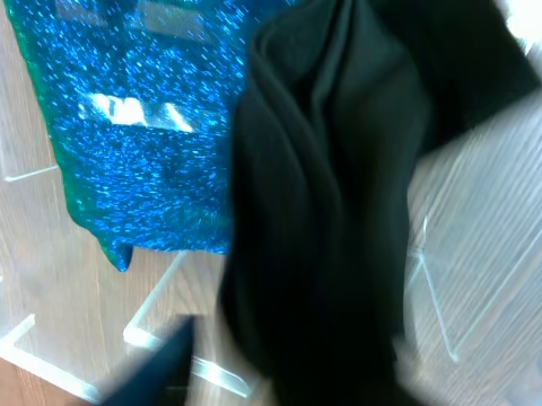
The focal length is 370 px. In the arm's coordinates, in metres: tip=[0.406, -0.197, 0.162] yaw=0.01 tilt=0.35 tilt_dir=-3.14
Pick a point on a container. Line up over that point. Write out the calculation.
Container: at (515, 282)
Going straight down, the gripper lands at: (354, 152)
Gap right in the image ≈ 0.112 m
Gap up in the image ≈ -0.074 m
Image right, in the arm's axes = (cos(yaw), sin(yaw)) = (cos(0.01), sin(0.01)) = (1.000, 0.010)
Image up, in the arm's axes = (-sin(yaw), cos(yaw)) = (-0.010, 1.000)
Move = gap right · image right + gap up · image up = 0.112 · (1.000, 0.010) + (-0.074) · (-0.010, 1.000) = (0.113, -0.073) m
Target = tip + move = (0.406, -0.197) + (0.113, -0.073) = (0.519, -0.270) m
Length of the move = √(0.113² + (-0.073)²) = 0.135 m
Already lined up (within 0.02 m)? 0.135 ≥ 0.02, so no
